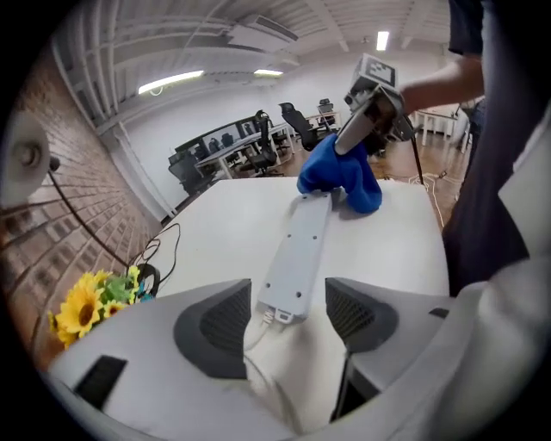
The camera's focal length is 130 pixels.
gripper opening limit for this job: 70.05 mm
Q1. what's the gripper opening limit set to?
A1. 70.05 mm

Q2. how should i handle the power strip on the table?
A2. grip it by its sides and don't tug the cord

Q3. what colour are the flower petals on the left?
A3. yellow

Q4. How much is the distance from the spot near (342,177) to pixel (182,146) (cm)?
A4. 397.9 cm.

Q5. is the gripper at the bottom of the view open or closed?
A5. the gripper is open.

